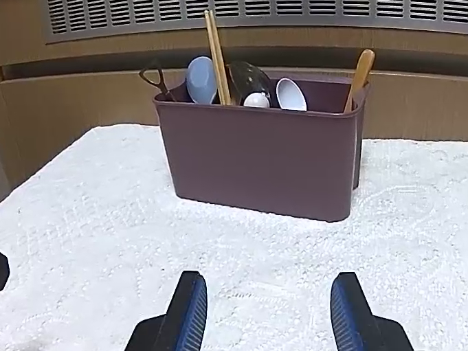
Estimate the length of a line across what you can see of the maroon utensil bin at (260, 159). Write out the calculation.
Real size ~ 18.1 cm
Opposite edges: (161, 133), (360, 152)
Size in the image = sqrt((360 - 161)**2 + (152 - 133)**2) = 200 px
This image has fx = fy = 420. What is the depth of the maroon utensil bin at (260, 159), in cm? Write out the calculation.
Distance = focal length * real size / size in the image = 420 * 18.1 / 200 = 38.0 cm
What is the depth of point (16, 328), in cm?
27.0
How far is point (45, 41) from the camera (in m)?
0.552
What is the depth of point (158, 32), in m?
0.506
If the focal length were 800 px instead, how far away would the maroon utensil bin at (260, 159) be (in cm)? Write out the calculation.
Distance = focal length * real size / size in the image = 800 * 18.1 / 200 = 72.4 cm
